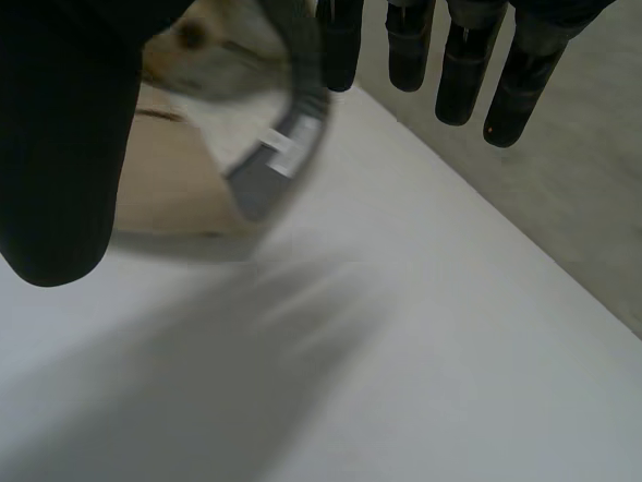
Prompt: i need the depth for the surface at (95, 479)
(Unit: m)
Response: 0.283 meters

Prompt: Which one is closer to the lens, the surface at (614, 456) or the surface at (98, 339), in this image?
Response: The surface at (98, 339)

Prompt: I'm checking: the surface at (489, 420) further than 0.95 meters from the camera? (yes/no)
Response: No

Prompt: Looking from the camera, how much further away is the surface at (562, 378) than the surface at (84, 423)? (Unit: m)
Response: 0.206 meters

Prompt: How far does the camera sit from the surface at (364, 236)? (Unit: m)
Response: 0.525 meters

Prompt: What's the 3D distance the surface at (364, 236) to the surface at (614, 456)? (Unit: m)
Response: 0.365 meters

